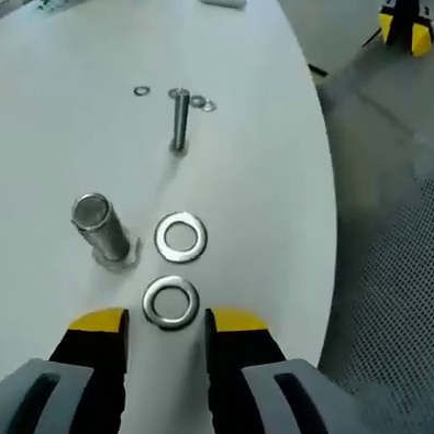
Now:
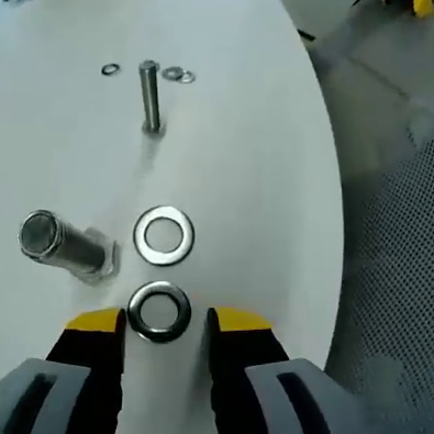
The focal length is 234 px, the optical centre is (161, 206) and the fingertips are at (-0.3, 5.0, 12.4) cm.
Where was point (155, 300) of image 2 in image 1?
[168, 293]
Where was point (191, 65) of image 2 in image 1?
[213, 95]
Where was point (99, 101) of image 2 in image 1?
[129, 118]
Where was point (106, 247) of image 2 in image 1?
[131, 241]
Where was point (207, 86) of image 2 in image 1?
[227, 115]
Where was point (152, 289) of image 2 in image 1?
[166, 283]
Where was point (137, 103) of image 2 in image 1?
[166, 124]
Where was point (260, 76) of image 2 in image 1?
[273, 109]
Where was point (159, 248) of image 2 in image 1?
[176, 248]
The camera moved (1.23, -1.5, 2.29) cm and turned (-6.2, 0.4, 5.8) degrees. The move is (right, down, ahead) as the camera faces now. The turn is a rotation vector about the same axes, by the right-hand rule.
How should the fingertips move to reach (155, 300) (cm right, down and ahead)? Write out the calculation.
Same point in image 1: (168, 293)
Lens distortion: small
Without the rotation = (168, 293) rotated by (6.2, -0.4, -5.8) degrees = (173, 264)
Parallax in y = 264 - 300 = -36 px
Pixels from centre = 264 - 206 = 58 px
Depth = (focal length × move down - pixels from centre × move ahead) / parallax = (234 × (-1.5) - 58 × 2.29) / (-36) = (-351 - 132.82) / (-36) = -483.82 / (-36) = 13.4 cm
Right of the camera ≈ -0.4 cm
Down from the camera ≈ 5.7 cm
Offset = (right, down, depth) - fingertips = (-0.4, 5.7, 13.4) - (-0.3, 5.0, 12.4) = (-0.1, 0.7, 1.0) cm
Between the fingers? maybe
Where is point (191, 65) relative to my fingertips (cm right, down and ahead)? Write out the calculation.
Same point in image 1: (213, 95)
Lens distortion: noticeable, but triangulation still works here
Without the rotation = (213, 95) rotated by (6.2, -0.4, -5.8) degrees = (201, 57)
Parallax in x = 201 - 191 = 10 px
Pixels from centre = 201 - 161 = 40 px
Depth = (focal length × move right - pixels from centre × move ahead) / parallax = (234 × 1.23 - 40 × 2.29) / 10 = (287.82 - 91.6) / 10 = 196.22 / 10 = 19.6 cm
Right of the camera ≈ 2.9 cm
Down from the camera ≈ -13.7 cm
Offset = (right, down, depth) - fingertips = (2.9, -13.7, 19.6) - (-0.3, 5.0, 12.4) = (3.2, -18.7, 7.2) cm
Between the fingers? no
